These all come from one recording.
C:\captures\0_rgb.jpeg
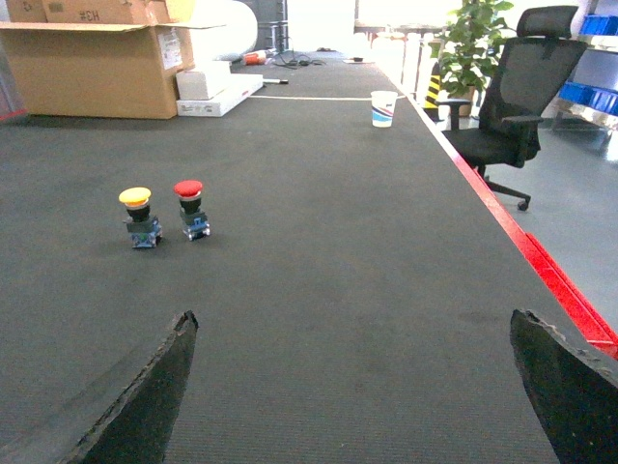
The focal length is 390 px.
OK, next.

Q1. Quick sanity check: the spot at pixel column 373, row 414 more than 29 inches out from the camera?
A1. Nope.

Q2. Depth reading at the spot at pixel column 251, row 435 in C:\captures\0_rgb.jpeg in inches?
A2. Around 12.1 inches.

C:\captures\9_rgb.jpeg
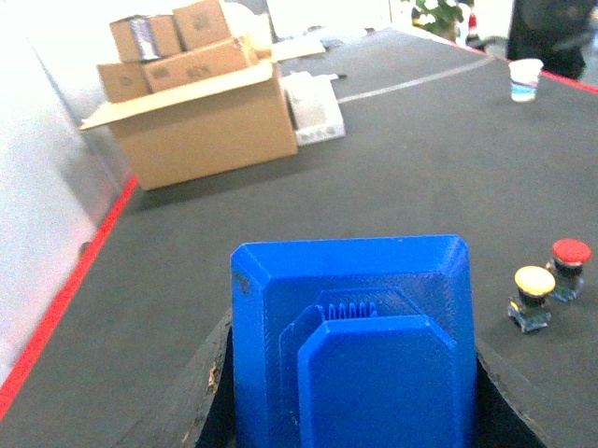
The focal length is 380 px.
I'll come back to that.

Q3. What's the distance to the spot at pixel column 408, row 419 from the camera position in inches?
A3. Around 2.7 inches.

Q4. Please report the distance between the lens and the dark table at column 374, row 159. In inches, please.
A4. Around 37.2 inches.

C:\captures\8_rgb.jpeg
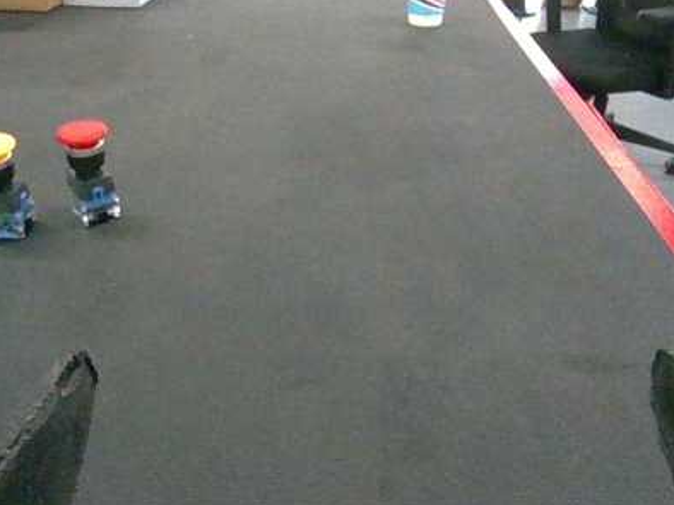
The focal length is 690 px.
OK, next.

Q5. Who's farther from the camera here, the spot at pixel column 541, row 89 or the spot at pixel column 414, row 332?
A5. The spot at pixel column 541, row 89.

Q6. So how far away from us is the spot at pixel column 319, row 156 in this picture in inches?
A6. Around 26.9 inches.

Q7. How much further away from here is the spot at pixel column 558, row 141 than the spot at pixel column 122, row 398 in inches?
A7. Around 13.6 inches.

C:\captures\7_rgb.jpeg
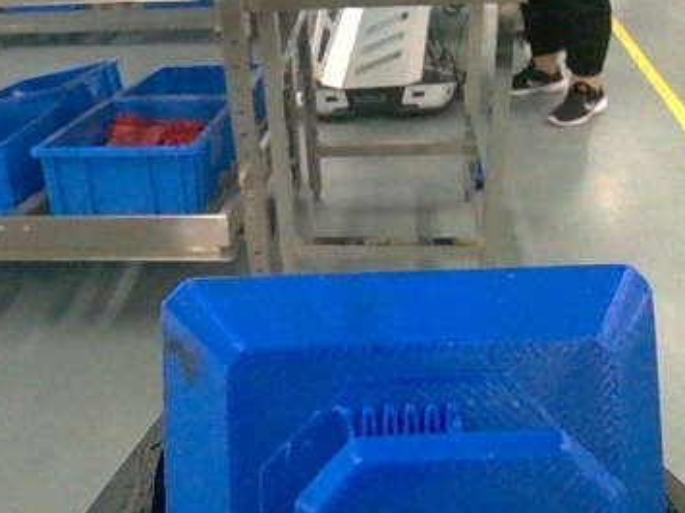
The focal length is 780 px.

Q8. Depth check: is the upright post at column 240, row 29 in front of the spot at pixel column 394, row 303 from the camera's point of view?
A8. Nope.

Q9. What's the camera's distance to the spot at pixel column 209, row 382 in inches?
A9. Around 2.6 inches.

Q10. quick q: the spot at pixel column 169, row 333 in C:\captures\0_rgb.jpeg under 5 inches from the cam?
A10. Yep.

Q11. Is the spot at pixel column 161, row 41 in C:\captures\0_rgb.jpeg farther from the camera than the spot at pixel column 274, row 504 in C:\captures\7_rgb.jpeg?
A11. Yep.

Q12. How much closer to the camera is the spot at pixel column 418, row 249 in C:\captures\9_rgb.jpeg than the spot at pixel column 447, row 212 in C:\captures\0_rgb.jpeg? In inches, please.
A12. 22.8 inches.

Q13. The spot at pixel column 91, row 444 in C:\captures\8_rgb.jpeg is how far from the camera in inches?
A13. Around 14.4 inches.

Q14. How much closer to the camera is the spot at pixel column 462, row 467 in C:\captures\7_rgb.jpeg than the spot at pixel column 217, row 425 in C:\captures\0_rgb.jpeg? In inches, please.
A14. 9.9 inches.

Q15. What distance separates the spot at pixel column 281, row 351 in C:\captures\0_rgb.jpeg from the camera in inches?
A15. Around 15.0 inches.

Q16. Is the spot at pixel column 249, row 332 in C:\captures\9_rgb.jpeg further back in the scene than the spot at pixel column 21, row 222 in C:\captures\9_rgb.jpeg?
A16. Nope.

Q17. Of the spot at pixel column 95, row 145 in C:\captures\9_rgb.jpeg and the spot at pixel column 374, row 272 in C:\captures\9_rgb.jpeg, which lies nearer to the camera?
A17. The spot at pixel column 374, row 272 in C:\captures\9_rgb.jpeg.

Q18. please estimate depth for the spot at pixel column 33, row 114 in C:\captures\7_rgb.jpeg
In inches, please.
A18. Around 79.4 inches.

